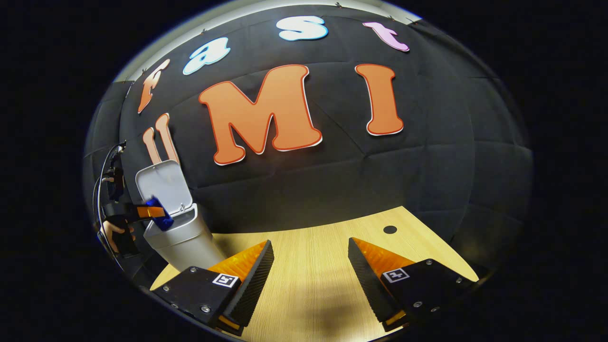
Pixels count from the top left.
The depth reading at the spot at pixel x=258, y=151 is 51.4 centimetres.
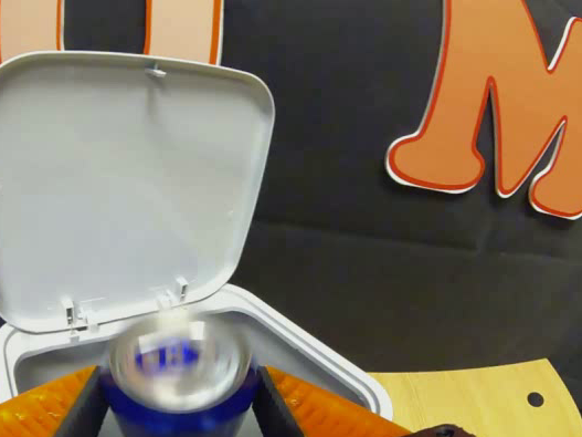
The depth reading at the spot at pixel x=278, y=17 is 27.8 centimetres.
